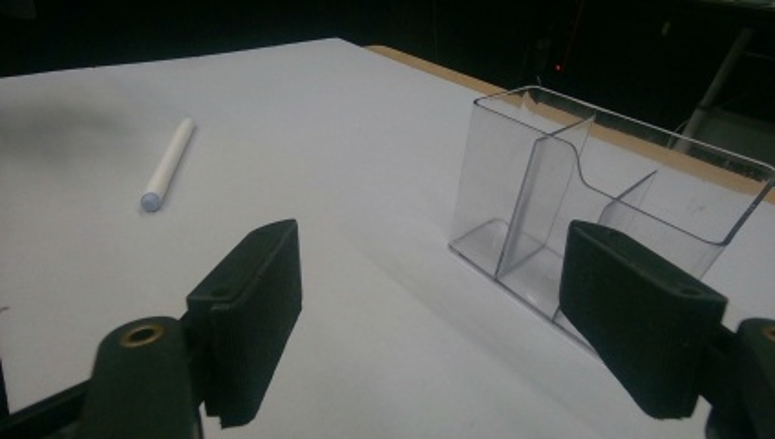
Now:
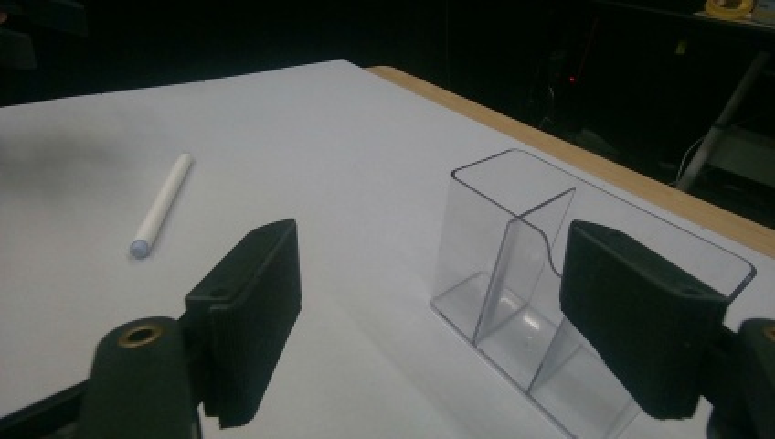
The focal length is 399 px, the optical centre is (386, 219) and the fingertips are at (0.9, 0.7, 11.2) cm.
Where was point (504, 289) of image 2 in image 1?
[523, 230]
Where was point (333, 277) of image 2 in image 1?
[347, 226]
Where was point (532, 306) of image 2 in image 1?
[550, 246]
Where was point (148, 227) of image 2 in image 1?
[158, 182]
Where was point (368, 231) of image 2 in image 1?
[378, 186]
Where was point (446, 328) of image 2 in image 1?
[466, 267]
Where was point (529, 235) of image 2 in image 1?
[557, 149]
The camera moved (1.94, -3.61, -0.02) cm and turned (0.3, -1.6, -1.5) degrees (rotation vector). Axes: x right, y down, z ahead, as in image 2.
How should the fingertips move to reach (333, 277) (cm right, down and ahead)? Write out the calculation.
In image 1: (347, 226)
Lens distortion: small
Corrected for the turn = (347, 226) rotated by (-0.3, 1.6, 1.5) degrees = (358, 227)
Parallax in y = 227 - 277 = -50 px
Pixels from centre = 227 - 219 = 8 px
Depth = (focal length * move down - pixels from centre * move ahead) / parallax = (399 * (-3.61) - 8 * (-0.02)) / (-50) = (-1440.39 - (-0.16)) / (-50) = -1440.23 / (-50) = 28.8 cm
Right of the camera = (x - centre x) * depth / focal length = (333 - 386) * 28.8 / 399 = -3.8 cm
Down from the camera = (y - centre y) * depth / focal length = (277 - 219) * 28.8 / 399 = 4.2 cm
Offset = (right, down, depth) - fingertips = (-3.8, 4.2, 28.8) - (0.9, 0.7, 11.2) = (-4.7, 3.5, 17.6) cm
Between the fingers? no
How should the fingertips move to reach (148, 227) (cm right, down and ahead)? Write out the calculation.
In image 1: (158, 182)
Lens distortion: small
Corrected for the turn = (158, 182) rotated by (-0.3, 1.6, 1.5) degrees = (174, 179)
Parallax in y = 179 - 227 = -48 px
Pixels from centre = 179 - 219 = -40 px
Depth = (focal length * move down - pixels from centre * move ahead) / parallax = (399 * (-3.61) - (-40) * (-0.02)) / (-48) = (-1440.39 - 0.8) / (-48) = -1441.19 / (-48) = 30.0 cm
Right of the camera ≈ -18.1 cm
Down from the camera ≈ 0.7 cm
Offset = (right, down, depth) - fingertips = (-18.1, 0.7, 30.0) - (0.9, 0.7, 11.2) = (-19.0, 0.0, 18.8) cm
Between the fingers? no
